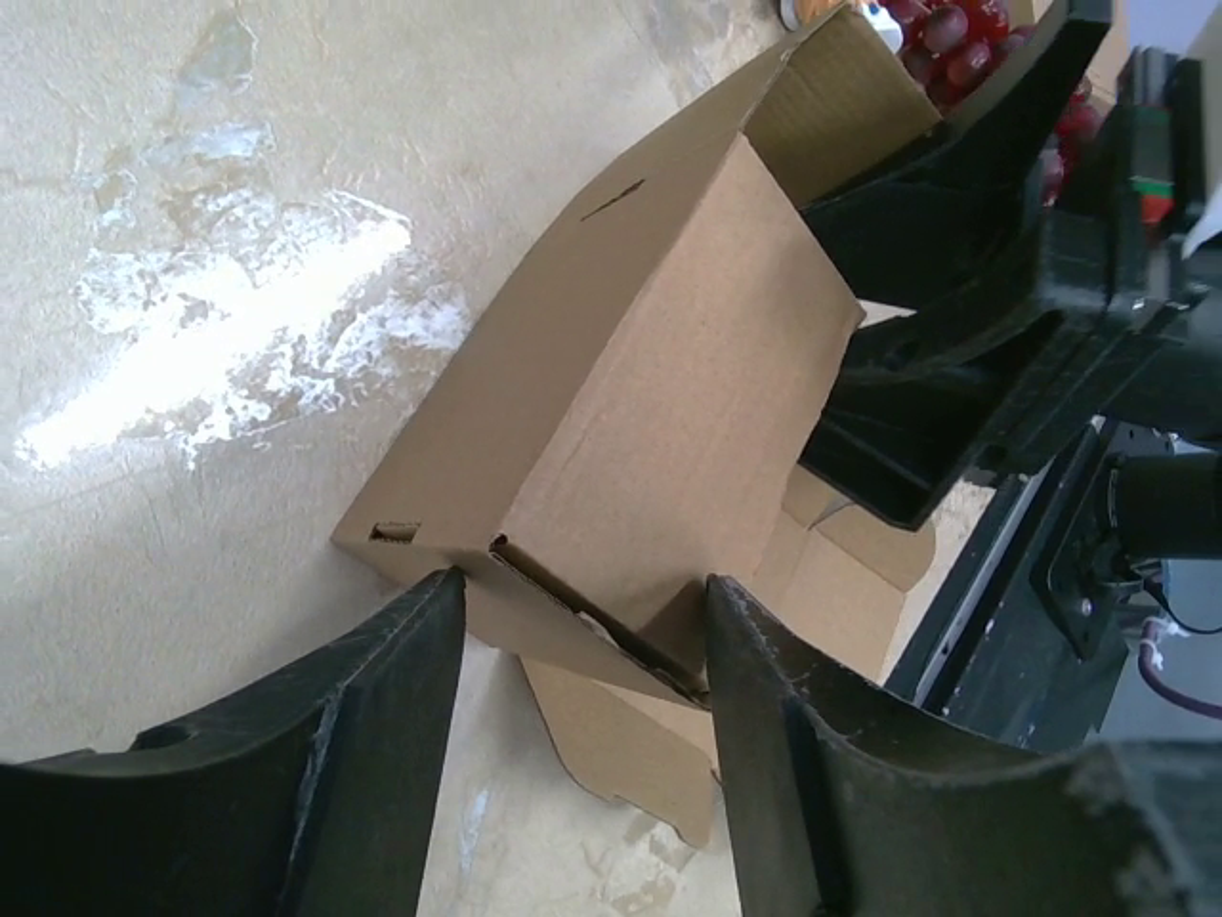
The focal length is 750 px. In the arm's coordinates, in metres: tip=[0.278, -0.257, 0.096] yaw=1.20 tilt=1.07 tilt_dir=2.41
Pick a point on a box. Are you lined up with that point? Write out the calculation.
Box: pixel (596, 457)
Where the gripper would land if it went straight down: (582, 587)
Offset right in the image ≈ -0.006 m
Offset up in the image ≈ 0.023 m
Image right, in the arm's axes = (cos(yaw), sin(yaw)) = (cos(1.20), sin(1.20)) = (0.362, 0.932)
Image up, in the arm's axes = (-sin(yaw), cos(yaw)) = (-0.932, 0.362)
Move = offset right × image right + offset up × image up = -0.006 × (0.362, 0.932) + 0.023 × (-0.932, 0.362) = (-0.024, 0.003) m
Target = tip + move = (0.278, -0.257) + (-0.024, 0.003) = (0.254, -0.254) m
Distance to move = √((-0.024)² + 0.003²) = 0.024 m
Lined up (within 0.02 m)? 0.024 ≥ 0.02, so no
